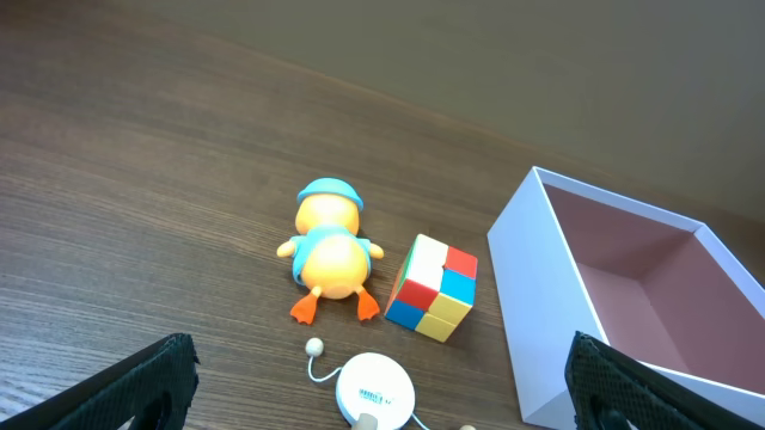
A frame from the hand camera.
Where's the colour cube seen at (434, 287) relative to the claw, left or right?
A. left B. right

B.

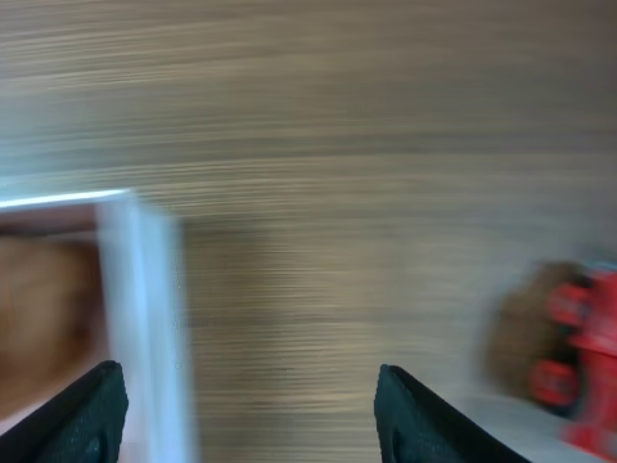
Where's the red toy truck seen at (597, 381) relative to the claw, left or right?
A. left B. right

B.

